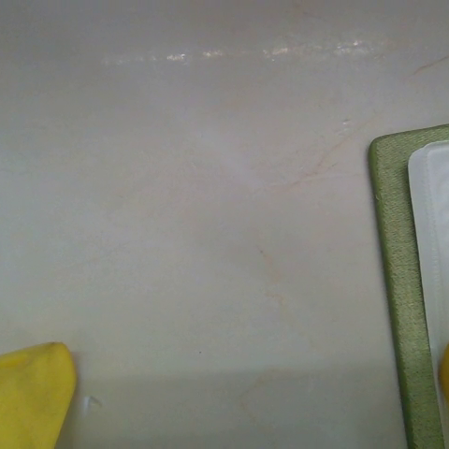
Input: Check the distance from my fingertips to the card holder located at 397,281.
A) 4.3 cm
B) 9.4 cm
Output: A) 4.3 cm
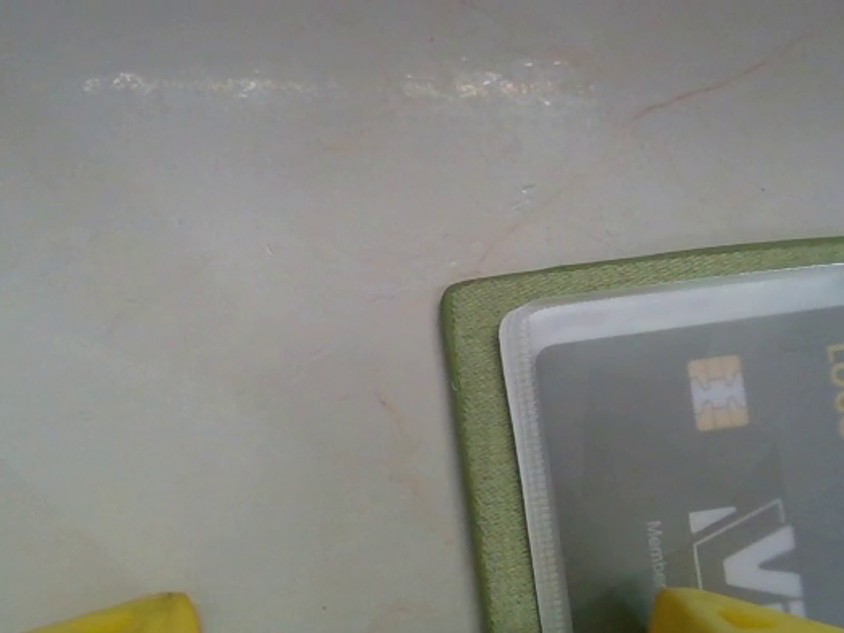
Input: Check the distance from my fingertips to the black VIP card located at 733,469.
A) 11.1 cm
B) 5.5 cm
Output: B) 5.5 cm
